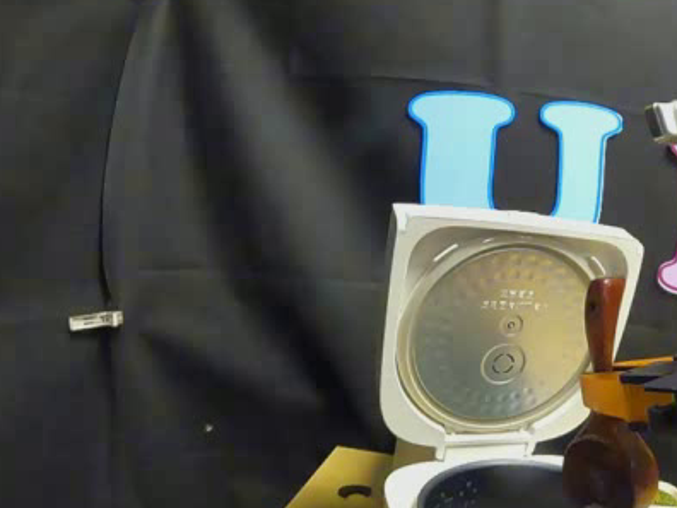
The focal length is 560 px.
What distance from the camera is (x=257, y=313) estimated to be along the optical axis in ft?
3.037

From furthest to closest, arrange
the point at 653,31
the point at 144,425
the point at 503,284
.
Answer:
the point at 144,425, the point at 653,31, the point at 503,284

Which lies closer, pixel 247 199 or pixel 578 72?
pixel 578 72

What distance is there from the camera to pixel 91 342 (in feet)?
2.850

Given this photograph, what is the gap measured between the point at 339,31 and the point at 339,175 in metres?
0.291

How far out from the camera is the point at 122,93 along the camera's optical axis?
0.911 meters

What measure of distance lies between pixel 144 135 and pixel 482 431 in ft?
2.571

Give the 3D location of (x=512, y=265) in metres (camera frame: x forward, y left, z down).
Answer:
(0.456, -0.148, 0.008)

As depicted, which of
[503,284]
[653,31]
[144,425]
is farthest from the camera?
[144,425]

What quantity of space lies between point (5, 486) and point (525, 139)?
3.301 feet

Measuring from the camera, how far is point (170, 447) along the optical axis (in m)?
0.930

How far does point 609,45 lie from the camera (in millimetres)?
767

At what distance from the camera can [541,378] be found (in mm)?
498

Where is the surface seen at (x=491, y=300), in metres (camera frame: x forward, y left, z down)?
(0.466, -0.134, 0.043)

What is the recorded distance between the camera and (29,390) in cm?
73.7

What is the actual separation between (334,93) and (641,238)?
1.808ft

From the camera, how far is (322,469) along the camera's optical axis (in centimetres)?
79.6

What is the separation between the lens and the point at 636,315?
2.497 ft

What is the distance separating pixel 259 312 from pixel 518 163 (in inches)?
19.99

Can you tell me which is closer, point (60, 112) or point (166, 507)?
point (60, 112)

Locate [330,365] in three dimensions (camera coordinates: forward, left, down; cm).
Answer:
(90.6, 1.4, 21.2)

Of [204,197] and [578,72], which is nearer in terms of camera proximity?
[578,72]

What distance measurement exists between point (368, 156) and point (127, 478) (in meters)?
0.788
